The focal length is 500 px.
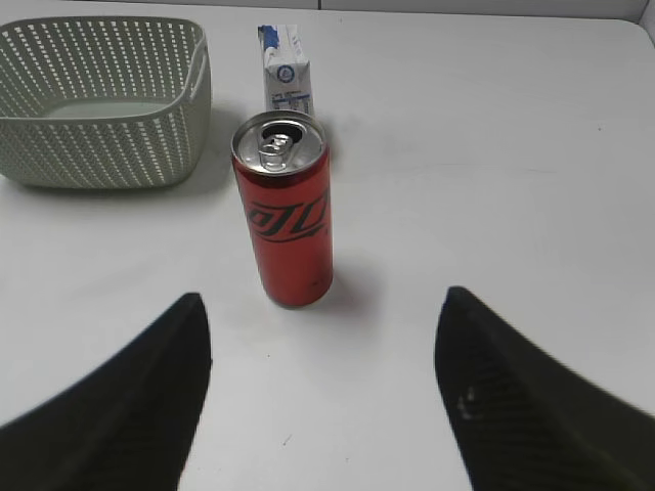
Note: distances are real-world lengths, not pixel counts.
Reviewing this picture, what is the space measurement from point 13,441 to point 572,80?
0.603 metres

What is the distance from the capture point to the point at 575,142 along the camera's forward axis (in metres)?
0.480

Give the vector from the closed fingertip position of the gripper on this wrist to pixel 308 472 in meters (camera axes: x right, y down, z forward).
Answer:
(-0.011, 0.117, 0.173)

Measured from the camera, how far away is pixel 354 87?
55.7cm

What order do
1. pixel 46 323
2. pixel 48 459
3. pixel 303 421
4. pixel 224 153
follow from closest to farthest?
1. pixel 48 459
2. pixel 303 421
3. pixel 46 323
4. pixel 224 153

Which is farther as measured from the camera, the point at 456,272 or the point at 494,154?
the point at 494,154

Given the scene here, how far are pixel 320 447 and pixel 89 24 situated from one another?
444 mm

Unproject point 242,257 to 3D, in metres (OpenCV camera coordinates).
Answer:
(-0.070, 0.024, 0.400)

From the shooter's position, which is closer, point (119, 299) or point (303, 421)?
point (303, 421)

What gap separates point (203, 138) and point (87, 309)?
0.596ft

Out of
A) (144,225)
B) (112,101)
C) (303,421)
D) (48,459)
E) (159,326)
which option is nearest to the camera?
(48,459)

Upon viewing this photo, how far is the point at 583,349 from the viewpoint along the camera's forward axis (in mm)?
338

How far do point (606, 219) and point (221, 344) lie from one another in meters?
0.320

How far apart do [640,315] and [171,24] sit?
0.467m

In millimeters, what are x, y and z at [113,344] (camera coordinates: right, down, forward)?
(-151, 82, 353)

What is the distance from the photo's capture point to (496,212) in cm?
42.3

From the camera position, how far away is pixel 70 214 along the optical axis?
0.437 metres

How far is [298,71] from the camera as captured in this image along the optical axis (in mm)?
398

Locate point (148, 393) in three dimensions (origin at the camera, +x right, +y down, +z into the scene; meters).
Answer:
(-0.029, 0.026, 0.080)

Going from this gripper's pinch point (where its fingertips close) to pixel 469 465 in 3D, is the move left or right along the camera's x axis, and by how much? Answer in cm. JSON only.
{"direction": "right", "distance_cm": 3.0}

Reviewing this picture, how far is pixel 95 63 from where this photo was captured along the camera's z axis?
52.3cm

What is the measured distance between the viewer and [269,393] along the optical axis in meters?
0.325

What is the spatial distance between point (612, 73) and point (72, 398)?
0.627 m

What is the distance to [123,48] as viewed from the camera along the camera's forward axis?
1.671 feet

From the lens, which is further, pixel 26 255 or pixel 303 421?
pixel 26 255

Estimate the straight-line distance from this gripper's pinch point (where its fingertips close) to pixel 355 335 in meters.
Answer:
0.236

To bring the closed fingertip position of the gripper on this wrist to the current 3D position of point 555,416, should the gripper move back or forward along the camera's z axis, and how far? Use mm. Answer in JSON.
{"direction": "back", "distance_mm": 50}
